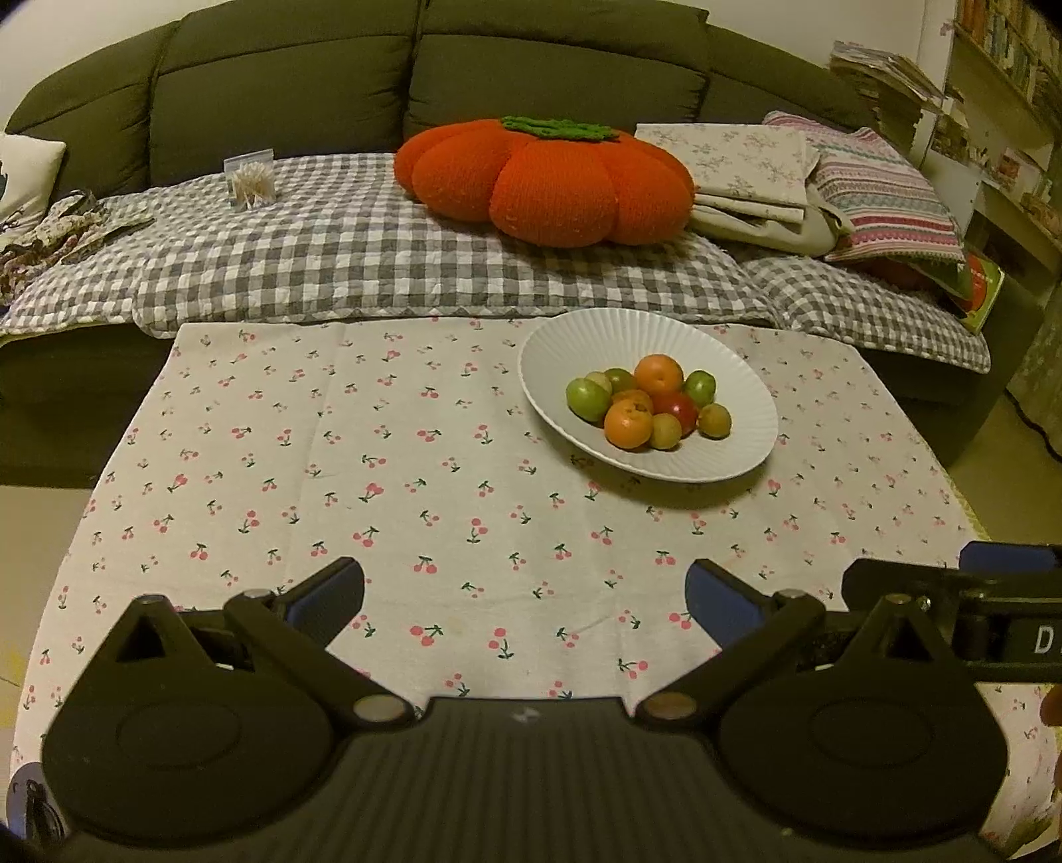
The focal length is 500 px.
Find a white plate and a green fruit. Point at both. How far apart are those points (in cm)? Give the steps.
White plate: pixel (569, 346), depth ≈ 42.2 cm
Green fruit: pixel (588, 399), depth ≈ 35.4 cm
Gap across the image ≈ 5.4 cm
Depth gap = 42.2 − 35.4 = 6.8 cm
Total distance = √(gap across the image² + depth gap²) = √(5.4² + 6.8²) = 8.7 cm
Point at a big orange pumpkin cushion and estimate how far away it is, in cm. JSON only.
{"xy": [562, 184], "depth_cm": 43.9}
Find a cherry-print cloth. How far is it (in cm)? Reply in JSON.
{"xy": [525, 567], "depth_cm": 29.4}
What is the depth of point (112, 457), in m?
0.306
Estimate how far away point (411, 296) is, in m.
0.461
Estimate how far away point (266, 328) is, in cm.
43.8
